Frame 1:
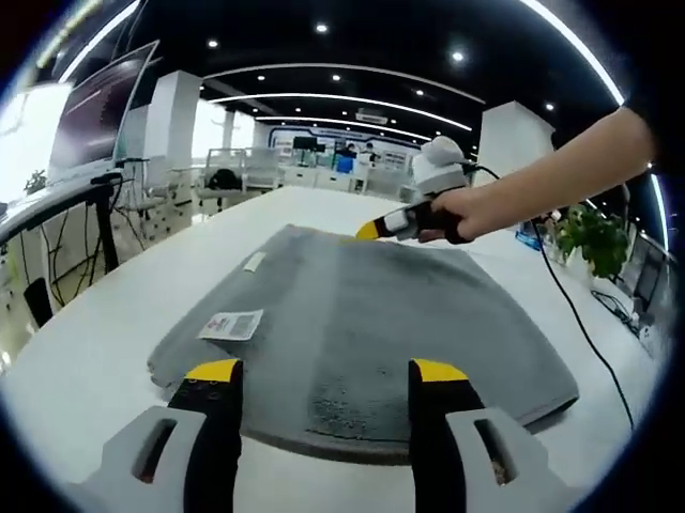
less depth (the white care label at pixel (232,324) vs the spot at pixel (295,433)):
spot at pixel (295,433)
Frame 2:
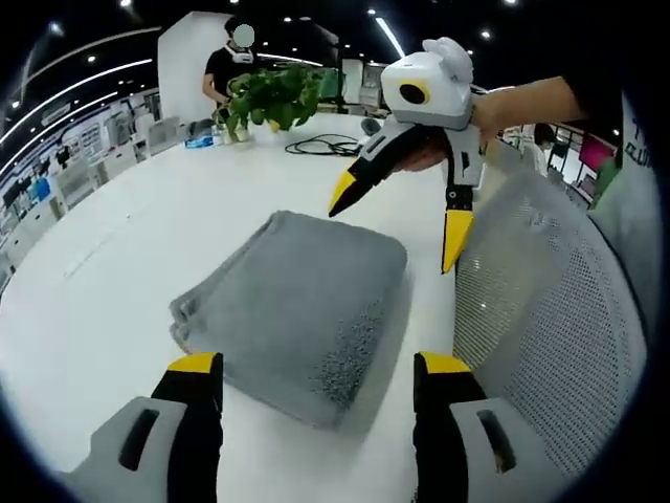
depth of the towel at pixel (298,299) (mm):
172
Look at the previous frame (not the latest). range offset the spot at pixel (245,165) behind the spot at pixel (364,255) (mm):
2103
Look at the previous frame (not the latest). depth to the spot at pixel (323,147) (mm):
5266
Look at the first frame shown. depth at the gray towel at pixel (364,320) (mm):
199
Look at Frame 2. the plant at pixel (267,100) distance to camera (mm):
535
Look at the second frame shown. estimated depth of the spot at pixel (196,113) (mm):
2113
